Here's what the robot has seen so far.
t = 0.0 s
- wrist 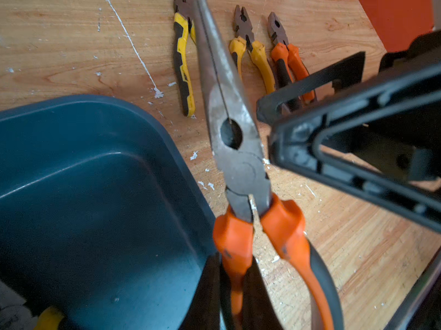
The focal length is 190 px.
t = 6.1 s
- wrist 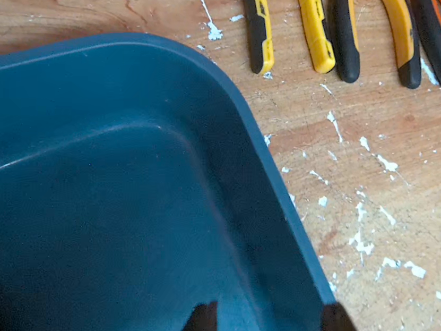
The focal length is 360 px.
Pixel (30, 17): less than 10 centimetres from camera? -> No
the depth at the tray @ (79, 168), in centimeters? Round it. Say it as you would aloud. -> Nineteen centimetres
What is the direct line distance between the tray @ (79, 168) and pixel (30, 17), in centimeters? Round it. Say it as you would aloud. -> Nine centimetres
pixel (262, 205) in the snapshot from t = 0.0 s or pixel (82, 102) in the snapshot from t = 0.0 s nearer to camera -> Pixel (262, 205) in the snapshot from t = 0.0 s
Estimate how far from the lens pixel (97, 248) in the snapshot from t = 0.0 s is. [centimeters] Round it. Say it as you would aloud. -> Fifteen centimetres
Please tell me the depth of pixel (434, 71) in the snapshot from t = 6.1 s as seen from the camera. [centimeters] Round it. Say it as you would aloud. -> Twenty-six centimetres
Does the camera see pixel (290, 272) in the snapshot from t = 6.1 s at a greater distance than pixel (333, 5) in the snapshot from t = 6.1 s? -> No
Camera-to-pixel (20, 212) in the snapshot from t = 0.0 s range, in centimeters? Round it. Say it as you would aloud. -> Fifteen centimetres
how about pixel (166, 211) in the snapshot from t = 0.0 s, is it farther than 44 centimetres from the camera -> No
